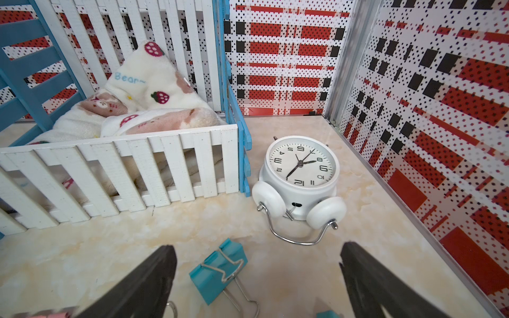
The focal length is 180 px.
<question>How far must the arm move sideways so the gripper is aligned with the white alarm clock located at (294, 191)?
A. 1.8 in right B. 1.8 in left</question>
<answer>A</answer>
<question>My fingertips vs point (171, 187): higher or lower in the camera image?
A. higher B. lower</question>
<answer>B</answer>
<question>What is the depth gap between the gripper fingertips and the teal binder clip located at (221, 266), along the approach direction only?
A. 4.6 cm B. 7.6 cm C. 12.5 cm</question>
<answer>A</answer>
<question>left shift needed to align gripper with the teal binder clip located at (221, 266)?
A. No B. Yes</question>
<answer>B</answer>
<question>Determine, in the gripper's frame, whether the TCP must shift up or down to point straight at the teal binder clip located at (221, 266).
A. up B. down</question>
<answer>B</answer>
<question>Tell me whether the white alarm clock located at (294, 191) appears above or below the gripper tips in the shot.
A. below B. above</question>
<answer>B</answer>
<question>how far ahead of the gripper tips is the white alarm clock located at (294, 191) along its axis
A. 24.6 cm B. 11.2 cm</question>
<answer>B</answer>
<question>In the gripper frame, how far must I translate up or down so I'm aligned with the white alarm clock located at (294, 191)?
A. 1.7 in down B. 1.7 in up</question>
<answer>A</answer>
